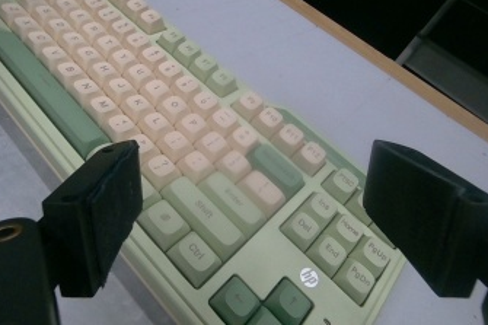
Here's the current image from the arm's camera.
Operator: Would you mind estimating how wide the Ctrl key at (195,260) is? I need it in cm.
Robot: 2.2 centimetres
Operator: Which lies at a shorter distance from the camera: the green key at (73,123) or the Ctrl key at (195,260)?
Robot: The Ctrl key
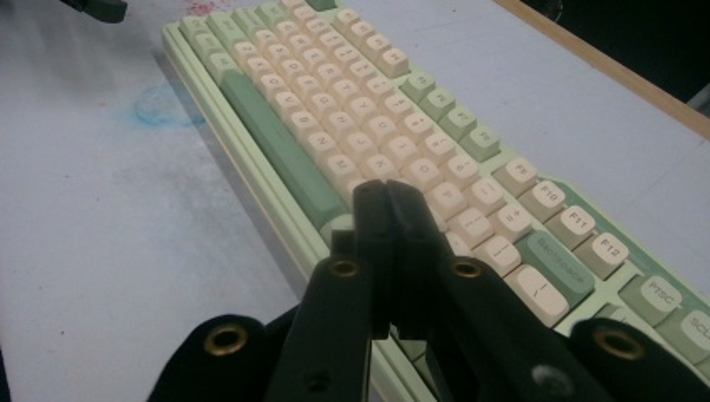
Operator: Would you mind estimating how wide the green key at (317,196) is? I need it in cm.
Robot: 1.8 centimetres
